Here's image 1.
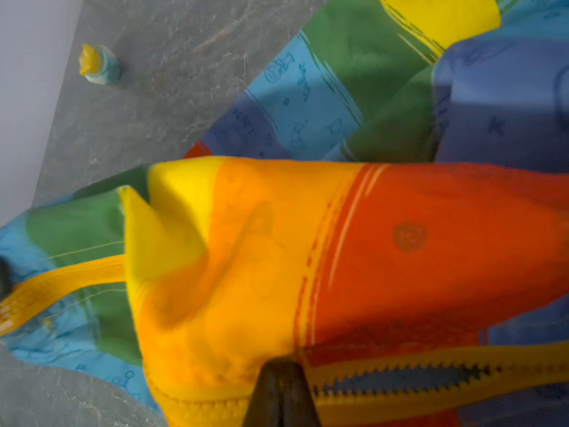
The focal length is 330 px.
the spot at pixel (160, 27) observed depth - 0.401 m.
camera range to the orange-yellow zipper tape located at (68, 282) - 0.172 m.
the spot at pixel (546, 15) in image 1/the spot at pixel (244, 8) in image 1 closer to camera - The spot at pixel (546, 15) in image 1.
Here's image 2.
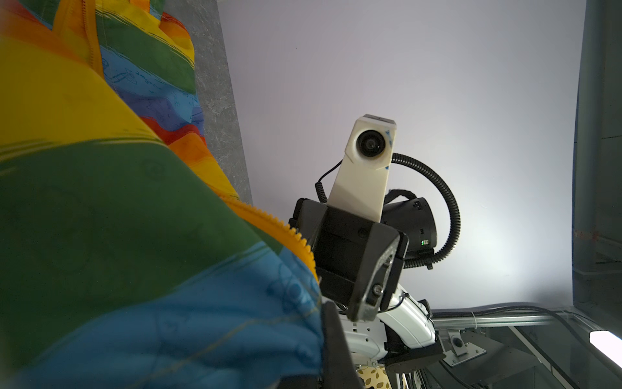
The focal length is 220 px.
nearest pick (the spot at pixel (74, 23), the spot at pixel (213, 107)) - The spot at pixel (74, 23).
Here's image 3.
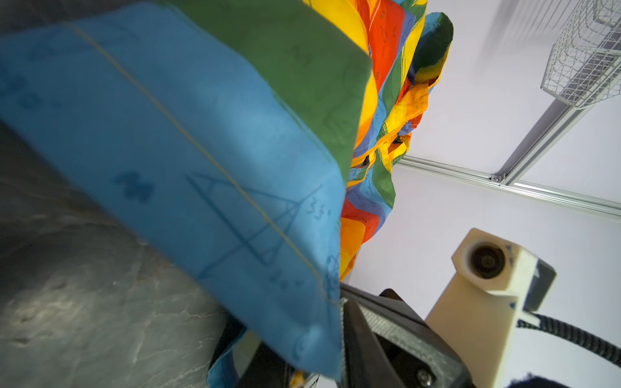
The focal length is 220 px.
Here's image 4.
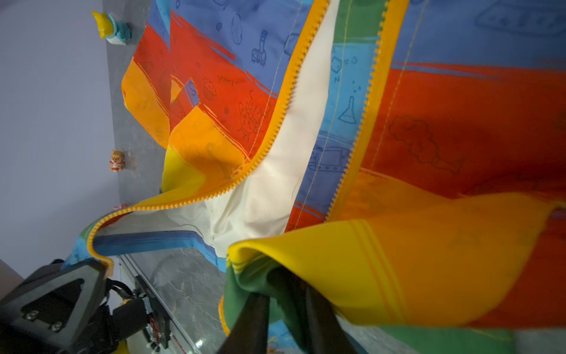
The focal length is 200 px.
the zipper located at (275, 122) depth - 0.132 m.
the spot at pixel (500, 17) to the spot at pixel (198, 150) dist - 0.203 m.
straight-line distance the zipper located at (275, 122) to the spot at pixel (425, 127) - 0.082 m.
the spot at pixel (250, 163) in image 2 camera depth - 0.709 m.
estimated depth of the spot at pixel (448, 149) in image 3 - 0.778 m.
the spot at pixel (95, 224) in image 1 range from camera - 0.154 m.
